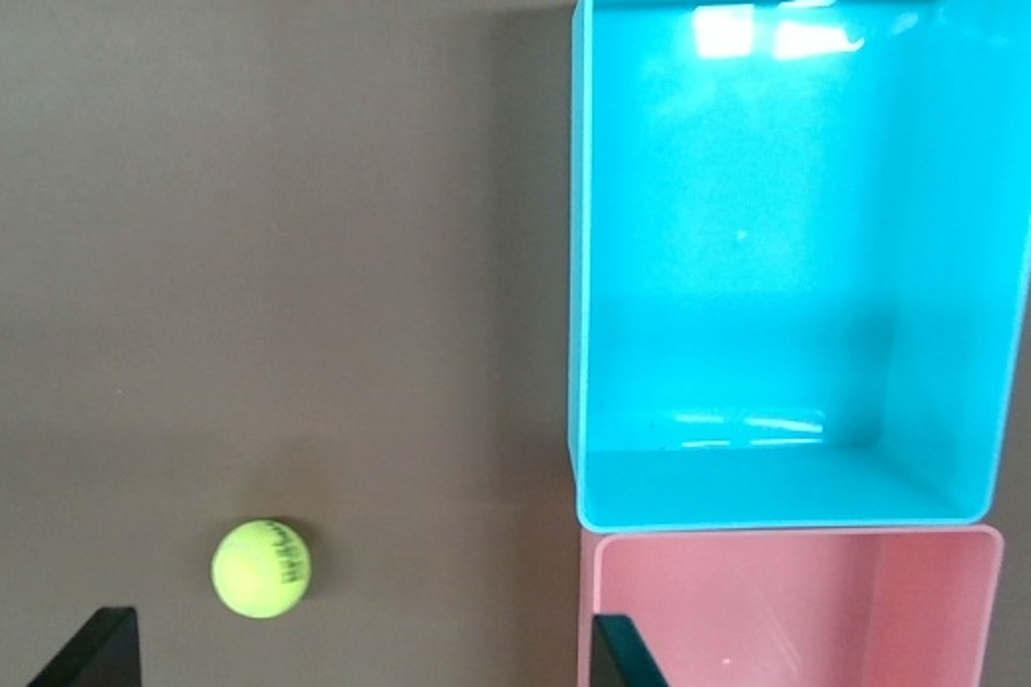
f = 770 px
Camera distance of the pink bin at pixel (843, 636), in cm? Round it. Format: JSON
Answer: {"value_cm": 57}
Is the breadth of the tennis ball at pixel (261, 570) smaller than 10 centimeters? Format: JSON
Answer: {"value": true}
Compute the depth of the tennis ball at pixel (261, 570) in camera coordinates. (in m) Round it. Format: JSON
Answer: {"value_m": 0.52}
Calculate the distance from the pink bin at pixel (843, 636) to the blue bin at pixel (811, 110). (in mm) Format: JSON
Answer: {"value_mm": 384}
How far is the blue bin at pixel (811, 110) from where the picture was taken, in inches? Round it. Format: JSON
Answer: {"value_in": 19}
